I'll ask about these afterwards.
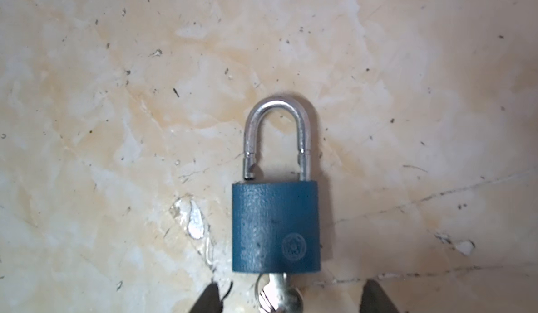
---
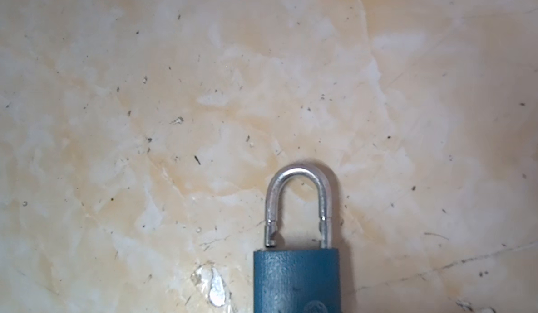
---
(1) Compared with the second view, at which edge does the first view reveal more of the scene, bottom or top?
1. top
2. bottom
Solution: 2. bottom
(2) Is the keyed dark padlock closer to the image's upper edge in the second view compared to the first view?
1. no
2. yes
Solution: 1. no
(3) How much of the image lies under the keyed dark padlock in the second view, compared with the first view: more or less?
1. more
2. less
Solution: 2. less
